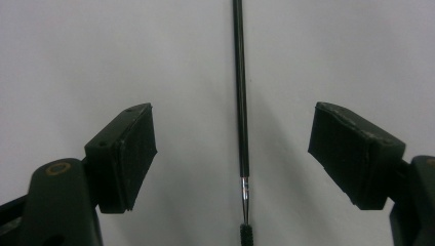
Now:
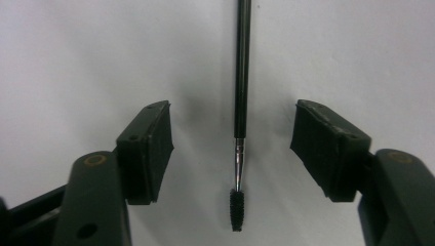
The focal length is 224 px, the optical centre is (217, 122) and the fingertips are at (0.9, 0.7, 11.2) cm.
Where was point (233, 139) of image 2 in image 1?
[239, 178]
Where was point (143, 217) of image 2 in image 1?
out of view
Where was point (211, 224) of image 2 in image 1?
out of view
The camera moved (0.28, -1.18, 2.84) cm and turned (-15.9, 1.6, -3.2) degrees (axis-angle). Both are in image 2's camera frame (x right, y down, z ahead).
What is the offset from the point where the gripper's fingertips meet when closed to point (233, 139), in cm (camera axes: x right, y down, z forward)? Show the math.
Match in image 1: (239, 178)
Lens distortion: small
With the camera's turn undone = (239, 178) rotated by (15.9, -1.6, 3.2) degrees = (231, 116)
Parallax in y = 116 - 139 = -23 px
Pixels from centre = 116 - 122 = -6 px
Depth = (focal length · move down - pixels from centre · move ahead) / parallax = (224 · (-1.18) - (-6) · 2.84) / (-23) = (-264.32 - (-17.04)) / (-23) = -247.28 / (-23) = 10.8 cm
Right of the camera = (x - centre x) · depth / focal length = (233 - 217) · 10.8 / 224 = 0.8 cm
Down from the camera = (y - centre y) · depth / focal length = (139 - 122) · 10.8 / 224 = 0.8 cm
From the fingertips = (right, down, depth) - fingertips = (0.8, 0.8, 10.8) - (0.9, 0.7, 11.2) = (-0.1, 0.1, -0.4) cm
Between the fingers? yes
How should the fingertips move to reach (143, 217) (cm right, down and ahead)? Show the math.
Match in image 1: out of view, so can't triangulate
Depth by eye ≈ 12.9 cm
Right of the camera = (x - centre x) · depth / focal length = (143 - 217) · 12.9 / 224 = -4.3 cm
Down from the camera = (y - centre y) · depth / focal length = (217 - 122) · 12.9 / 224 = 5.5 cm
From the fingertips = (right, down, depth) - fingertips = (-4.3, 5.5, 12.9) - (0.9, 0.7, 11.2) = (-5.2, 4.8, 1.7) cm
Between the fingers? no
